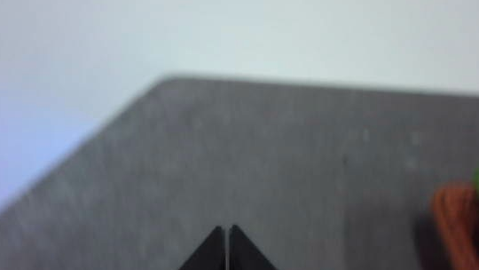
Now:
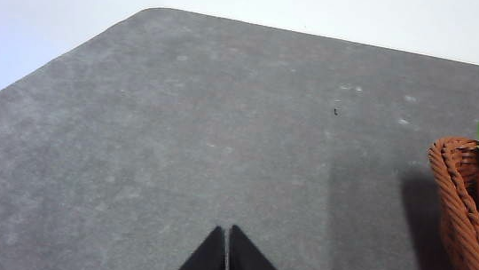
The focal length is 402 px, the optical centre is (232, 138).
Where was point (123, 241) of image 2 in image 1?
out of view
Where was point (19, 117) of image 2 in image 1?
[58, 200]
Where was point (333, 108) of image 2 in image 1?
[343, 157]
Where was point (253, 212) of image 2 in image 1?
hidden
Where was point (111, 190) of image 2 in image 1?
[143, 261]
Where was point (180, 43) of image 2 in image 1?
[195, 110]
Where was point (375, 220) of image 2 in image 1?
[389, 267]
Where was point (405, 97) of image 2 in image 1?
[412, 138]
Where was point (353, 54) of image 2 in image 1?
[358, 100]
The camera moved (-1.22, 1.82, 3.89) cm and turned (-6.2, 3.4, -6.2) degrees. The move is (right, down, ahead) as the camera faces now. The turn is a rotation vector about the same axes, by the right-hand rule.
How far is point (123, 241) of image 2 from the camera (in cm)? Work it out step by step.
Match in image 1: out of view, so can't triangulate
Depth ≈ 27.7 cm
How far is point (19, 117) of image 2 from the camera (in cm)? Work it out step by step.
Match in image 1: (58, 200)
Lens distortion: small
With the camera's turn undone = (58, 200) rotated by (6.2, -3.4, 6.2) degrees = (27, 136)
Shift in y = 136 - 117 = 19 px
Pixels from centre = 136 - 138 = -2 px
Depth = (focal length · move down - pixels from centre · move ahead) / shift = (402 · 1.82 - (-2) · 3.89) / 19 = (731.64 - (-7.78)) / 19 = 739.42 / 19 = 38.9 cm
